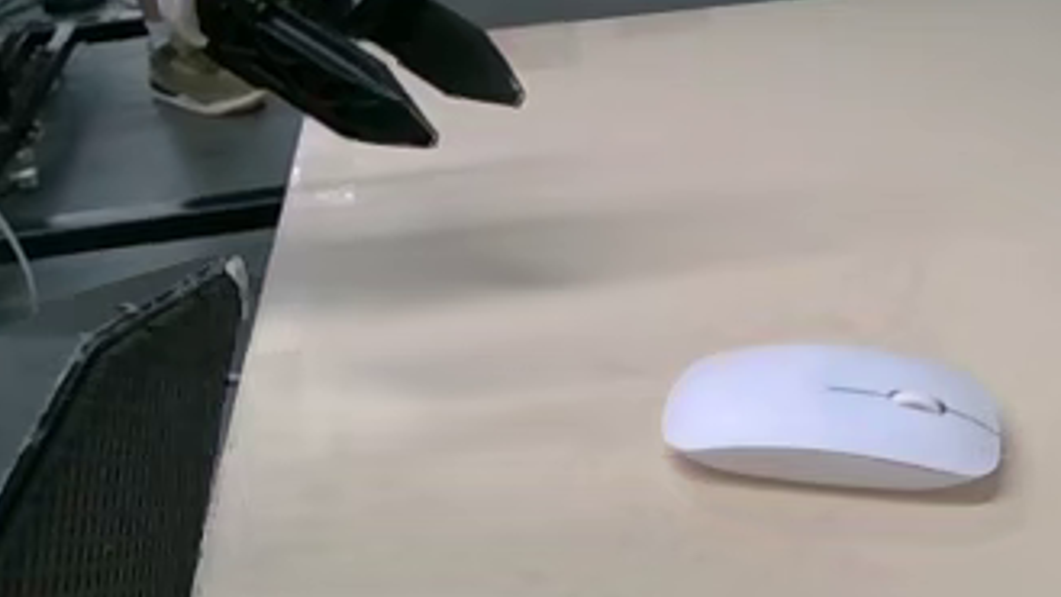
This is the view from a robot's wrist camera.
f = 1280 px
Distance of the mouse from the lens in centimeters? Round it. 41
Please, the length of the mouse in centimeters? Round it. 11
